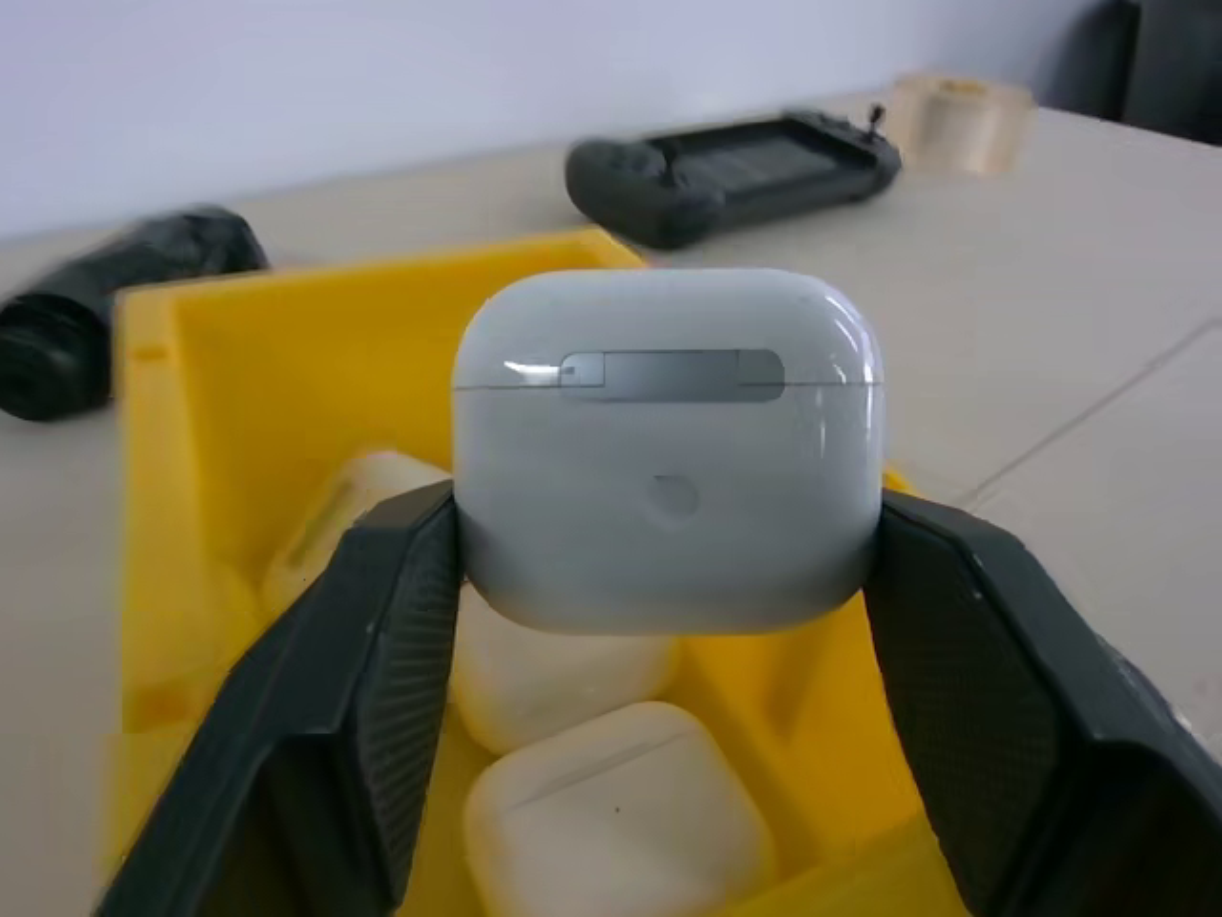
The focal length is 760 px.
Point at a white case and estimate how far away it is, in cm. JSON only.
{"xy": [669, 449], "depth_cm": 8.8}
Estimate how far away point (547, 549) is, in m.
0.090
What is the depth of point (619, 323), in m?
0.088
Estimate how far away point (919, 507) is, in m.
0.089
